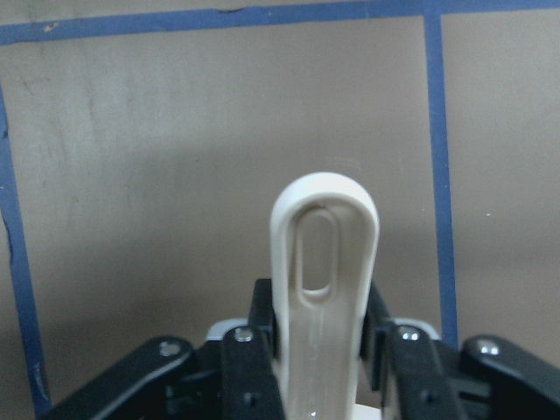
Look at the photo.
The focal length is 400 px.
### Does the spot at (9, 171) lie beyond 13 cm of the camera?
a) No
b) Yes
b)

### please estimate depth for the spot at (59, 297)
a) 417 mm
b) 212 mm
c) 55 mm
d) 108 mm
b)

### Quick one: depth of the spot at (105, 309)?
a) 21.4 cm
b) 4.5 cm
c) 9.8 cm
a)

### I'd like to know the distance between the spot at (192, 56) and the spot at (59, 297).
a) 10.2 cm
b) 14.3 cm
b)

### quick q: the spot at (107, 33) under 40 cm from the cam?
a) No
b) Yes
b)

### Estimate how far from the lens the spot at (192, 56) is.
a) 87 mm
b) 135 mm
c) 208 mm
c)

